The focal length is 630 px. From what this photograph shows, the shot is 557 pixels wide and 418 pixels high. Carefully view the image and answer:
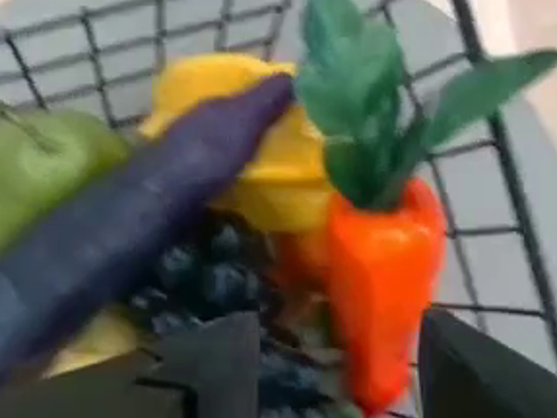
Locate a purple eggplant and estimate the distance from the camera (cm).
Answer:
(68, 267), 19.2 cm

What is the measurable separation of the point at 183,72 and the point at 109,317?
0.348ft

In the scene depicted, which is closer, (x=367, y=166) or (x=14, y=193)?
(x=367, y=166)

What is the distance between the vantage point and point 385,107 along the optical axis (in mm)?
185

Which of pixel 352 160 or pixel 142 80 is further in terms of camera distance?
pixel 142 80

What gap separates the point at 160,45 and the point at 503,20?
18.4 cm

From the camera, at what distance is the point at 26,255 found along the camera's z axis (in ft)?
0.63

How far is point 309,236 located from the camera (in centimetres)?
24.0

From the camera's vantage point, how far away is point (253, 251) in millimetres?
239

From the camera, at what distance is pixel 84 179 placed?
8.52 inches

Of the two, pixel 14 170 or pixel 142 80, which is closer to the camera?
pixel 14 170

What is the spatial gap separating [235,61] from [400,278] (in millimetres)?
109

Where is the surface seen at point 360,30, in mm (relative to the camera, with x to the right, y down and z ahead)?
(24, -52, 188)

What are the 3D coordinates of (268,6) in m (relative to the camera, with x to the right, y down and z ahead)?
(-0.005, -0.098, 0.312)

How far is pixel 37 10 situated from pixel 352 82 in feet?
0.59

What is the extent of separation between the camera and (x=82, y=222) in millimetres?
197

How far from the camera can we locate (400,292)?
0.20m

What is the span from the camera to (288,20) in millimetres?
314
